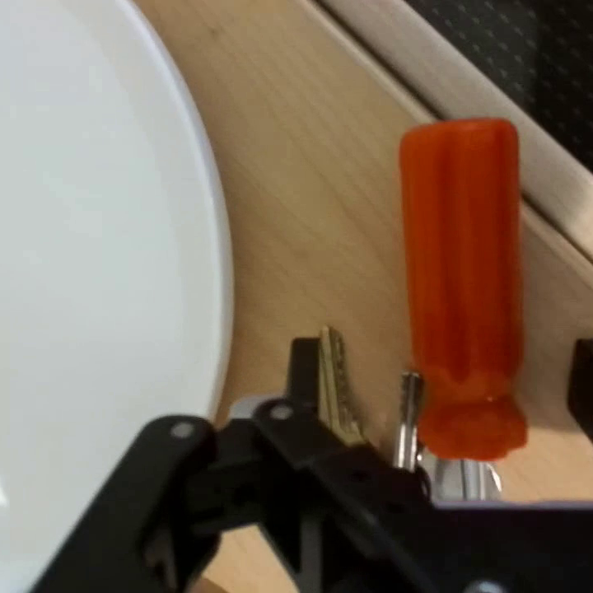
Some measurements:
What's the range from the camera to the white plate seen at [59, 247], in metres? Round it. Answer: Close to 0.22 m.
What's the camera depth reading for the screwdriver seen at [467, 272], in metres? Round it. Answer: Around 0.15 m.
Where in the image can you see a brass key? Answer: [335, 384]
